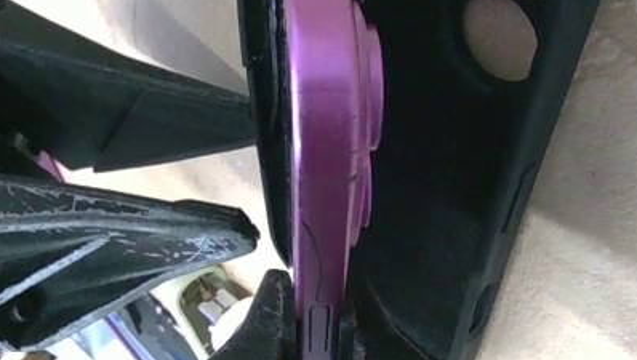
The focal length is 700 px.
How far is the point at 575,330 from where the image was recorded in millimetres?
150

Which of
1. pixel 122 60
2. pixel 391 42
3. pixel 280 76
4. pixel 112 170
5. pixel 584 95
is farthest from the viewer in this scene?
pixel 112 170

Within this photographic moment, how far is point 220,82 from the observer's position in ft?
0.701

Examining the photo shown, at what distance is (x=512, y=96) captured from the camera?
0.121 m

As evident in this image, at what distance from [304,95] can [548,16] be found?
45 millimetres

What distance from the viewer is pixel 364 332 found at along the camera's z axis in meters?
0.104

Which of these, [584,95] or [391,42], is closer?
[584,95]

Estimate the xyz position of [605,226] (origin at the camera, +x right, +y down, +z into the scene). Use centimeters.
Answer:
(5.3, 0.9, 12.6)

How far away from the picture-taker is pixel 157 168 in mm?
307

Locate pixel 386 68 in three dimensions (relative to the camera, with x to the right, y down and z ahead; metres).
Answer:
(0.014, -0.023, 0.142)

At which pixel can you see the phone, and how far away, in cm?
(317, 103), 7.7 cm

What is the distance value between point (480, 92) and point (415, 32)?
0.055ft

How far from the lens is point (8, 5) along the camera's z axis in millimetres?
187

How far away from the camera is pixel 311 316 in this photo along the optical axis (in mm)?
106

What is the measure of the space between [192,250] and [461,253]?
67 millimetres

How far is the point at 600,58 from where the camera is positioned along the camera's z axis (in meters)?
0.108

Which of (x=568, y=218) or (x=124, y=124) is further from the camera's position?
(x=124, y=124)
